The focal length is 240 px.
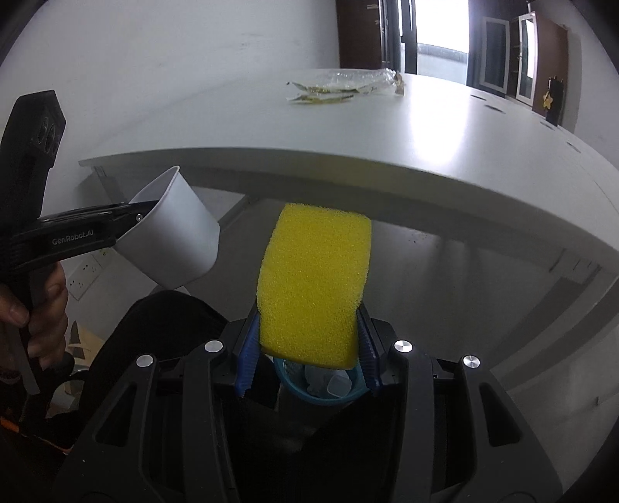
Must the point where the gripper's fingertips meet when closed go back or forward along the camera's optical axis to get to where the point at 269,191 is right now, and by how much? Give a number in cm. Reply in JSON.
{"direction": "forward", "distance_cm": 9.1}

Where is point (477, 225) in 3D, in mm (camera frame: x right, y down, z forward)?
(123, -14, 140)

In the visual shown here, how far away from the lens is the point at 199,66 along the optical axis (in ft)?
2.438

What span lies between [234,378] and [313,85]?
56.1 cm

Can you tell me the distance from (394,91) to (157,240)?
1.372 ft

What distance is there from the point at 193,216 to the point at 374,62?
2.616 metres

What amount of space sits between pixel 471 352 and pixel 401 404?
909 millimetres

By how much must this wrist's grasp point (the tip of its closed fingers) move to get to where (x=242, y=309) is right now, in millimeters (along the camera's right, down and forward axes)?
(-259, 220, 766)

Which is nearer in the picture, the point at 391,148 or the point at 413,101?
the point at 391,148

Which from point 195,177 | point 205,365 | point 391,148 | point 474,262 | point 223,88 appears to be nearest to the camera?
point 205,365

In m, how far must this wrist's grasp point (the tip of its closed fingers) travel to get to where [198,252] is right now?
0.079

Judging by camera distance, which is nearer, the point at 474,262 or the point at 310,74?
the point at 310,74

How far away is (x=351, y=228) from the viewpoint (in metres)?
0.131

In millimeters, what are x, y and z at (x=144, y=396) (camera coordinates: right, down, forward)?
(-47, 43, 45)

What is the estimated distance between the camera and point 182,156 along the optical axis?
0.216 metres

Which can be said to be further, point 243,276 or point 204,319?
point 243,276

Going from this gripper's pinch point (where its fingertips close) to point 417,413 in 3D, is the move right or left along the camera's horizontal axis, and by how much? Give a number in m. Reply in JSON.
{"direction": "right", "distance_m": 0.027}

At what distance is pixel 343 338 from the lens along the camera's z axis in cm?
9.9

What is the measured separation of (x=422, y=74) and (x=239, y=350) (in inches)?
149.68

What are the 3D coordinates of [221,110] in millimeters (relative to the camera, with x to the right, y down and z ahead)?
(-145, -225, 333)

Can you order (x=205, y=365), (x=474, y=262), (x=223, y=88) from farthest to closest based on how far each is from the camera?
1. (x=474, y=262)
2. (x=223, y=88)
3. (x=205, y=365)

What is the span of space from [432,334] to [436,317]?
0.268ft

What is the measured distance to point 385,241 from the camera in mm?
1099

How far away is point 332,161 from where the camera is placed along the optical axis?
0.516 ft

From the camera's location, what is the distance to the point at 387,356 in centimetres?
7.3

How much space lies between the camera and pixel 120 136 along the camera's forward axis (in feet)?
1.456

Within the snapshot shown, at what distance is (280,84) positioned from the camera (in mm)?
518
